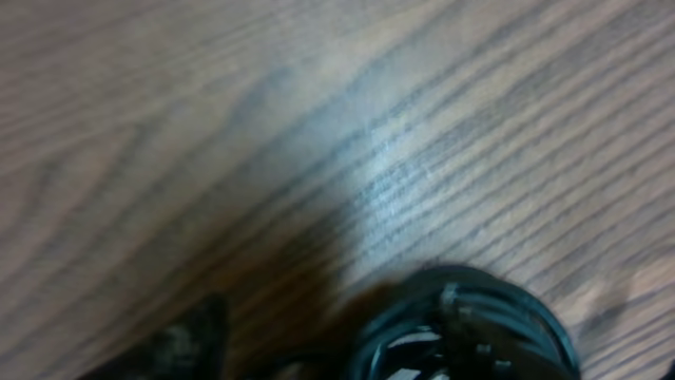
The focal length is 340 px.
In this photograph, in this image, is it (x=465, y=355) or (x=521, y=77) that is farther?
(x=521, y=77)

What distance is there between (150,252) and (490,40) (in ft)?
0.479

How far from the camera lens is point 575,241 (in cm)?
12.7

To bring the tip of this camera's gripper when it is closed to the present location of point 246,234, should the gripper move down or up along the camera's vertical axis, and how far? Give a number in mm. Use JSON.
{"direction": "up", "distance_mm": 18}

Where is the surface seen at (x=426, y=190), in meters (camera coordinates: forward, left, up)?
(0.125, -0.032, 0.000)

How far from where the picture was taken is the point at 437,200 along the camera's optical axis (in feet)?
0.409

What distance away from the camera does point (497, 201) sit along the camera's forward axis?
126 mm

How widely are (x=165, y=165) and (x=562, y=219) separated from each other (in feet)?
0.479

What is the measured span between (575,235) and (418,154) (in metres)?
0.067

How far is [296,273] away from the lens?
4.72 inches

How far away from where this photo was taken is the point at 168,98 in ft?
0.396

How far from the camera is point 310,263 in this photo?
0.395ft

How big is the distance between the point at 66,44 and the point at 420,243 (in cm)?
14.3

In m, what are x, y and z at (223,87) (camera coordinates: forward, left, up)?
(0.122, 0.041, 0.037)

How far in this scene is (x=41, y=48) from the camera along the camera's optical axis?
0.390 ft

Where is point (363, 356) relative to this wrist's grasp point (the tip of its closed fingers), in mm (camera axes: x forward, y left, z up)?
(20, -9, -22)

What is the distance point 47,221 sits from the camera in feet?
0.379

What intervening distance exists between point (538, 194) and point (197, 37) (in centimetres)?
13.8

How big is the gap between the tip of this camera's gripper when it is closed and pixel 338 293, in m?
0.025

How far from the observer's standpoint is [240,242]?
4.70 inches

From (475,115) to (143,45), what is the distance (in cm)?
12.3

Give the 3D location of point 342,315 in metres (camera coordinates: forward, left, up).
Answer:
(0.120, -0.001, -0.044)

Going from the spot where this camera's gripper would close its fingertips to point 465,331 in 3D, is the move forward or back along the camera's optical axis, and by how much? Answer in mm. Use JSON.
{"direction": "back", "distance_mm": 18}

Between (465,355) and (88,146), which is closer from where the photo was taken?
(465,355)
